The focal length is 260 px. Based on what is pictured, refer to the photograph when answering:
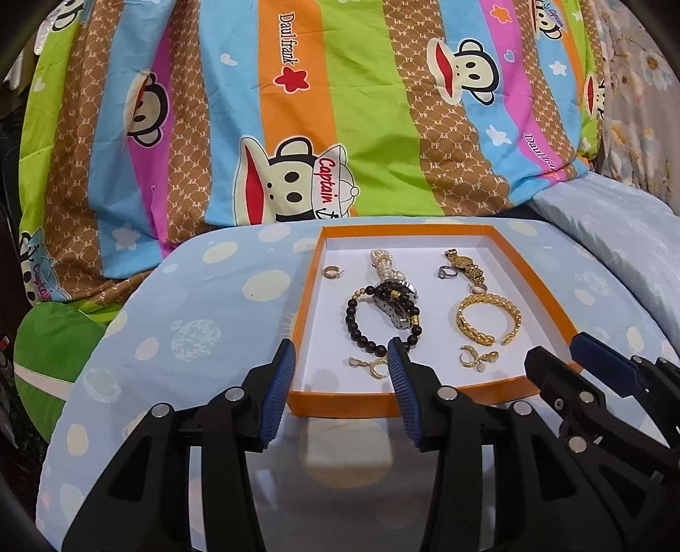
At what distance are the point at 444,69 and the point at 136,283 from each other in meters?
0.782

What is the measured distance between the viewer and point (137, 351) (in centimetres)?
18.8

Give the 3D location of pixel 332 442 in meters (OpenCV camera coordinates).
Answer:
(-0.004, 0.096, 0.130)

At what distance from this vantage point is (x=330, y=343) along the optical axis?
0.633 feet

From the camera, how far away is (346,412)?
0.137m

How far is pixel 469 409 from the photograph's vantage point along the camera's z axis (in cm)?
6.6

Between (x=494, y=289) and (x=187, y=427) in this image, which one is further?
(x=494, y=289)

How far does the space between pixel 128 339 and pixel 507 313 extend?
1.213 ft

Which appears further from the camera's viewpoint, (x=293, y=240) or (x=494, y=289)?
(x=293, y=240)

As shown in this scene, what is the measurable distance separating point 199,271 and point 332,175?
0.271 m

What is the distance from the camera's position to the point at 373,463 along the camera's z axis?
117 millimetres

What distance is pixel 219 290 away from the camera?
25.8cm

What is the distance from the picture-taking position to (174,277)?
0.289 metres

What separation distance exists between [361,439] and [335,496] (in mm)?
38

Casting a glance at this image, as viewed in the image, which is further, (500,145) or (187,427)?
(500,145)

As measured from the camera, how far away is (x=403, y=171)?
43.3 cm

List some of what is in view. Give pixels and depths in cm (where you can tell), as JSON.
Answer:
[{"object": "green cushion", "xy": [50, 352]}, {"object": "orange tray", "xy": [428, 230], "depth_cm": 28.7}, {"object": "light blue spotted cloth", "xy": [203, 306], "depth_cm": 23.9}, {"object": "striped cartoon-monkey blanket", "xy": [296, 106], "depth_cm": 39.3}, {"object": "pearl strand", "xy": [383, 259]}, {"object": "silver ring", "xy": [446, 272]}]

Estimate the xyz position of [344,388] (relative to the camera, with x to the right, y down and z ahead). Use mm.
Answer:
(3, 74, 160)
